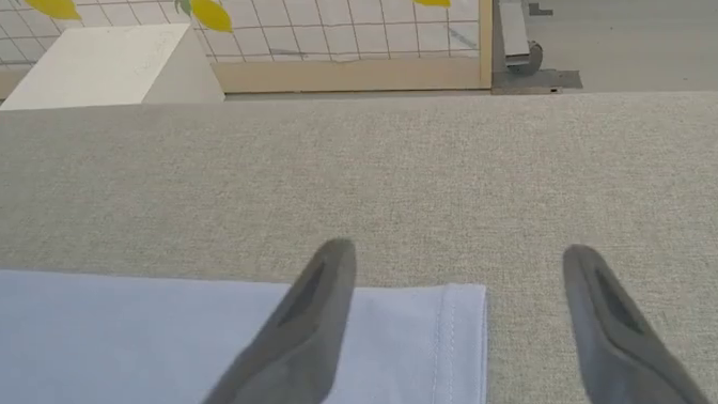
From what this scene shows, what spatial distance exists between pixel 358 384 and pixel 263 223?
0.105 meters

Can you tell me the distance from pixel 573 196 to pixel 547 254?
4.2 centimetres

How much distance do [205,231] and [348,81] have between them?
0.675 metres

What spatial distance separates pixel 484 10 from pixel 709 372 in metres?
0.687

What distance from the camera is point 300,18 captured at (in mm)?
848

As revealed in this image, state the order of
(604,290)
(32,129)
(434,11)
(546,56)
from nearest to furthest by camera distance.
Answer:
1. (604,290)
2. (32,129)
3. (434,11)
4. (546,56)

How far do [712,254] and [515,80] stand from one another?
0.678 meters

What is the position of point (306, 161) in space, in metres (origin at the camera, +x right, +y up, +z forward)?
(-0.029, 0.023, 0.314)

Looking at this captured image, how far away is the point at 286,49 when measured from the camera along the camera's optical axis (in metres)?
0.898

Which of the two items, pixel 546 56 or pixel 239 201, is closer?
pixel 239 201

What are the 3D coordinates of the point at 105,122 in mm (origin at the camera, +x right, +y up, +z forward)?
(-167, 53, 379)

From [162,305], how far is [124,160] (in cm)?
12.3

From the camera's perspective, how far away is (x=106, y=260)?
0.283 metres

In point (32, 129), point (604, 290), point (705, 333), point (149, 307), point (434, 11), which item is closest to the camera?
point (604, 290)

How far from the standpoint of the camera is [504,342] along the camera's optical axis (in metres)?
0.215

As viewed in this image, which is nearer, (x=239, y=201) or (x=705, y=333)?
(x=705, y=333)

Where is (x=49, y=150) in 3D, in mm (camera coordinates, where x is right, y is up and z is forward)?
(-193, 33, 363)

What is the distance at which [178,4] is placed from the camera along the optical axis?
0.869 m

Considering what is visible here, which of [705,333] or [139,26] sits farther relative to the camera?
[139,26]

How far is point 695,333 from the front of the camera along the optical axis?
7.89 inches

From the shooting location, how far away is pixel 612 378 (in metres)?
0.075

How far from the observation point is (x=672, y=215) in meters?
0.242

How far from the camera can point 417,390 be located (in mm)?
206
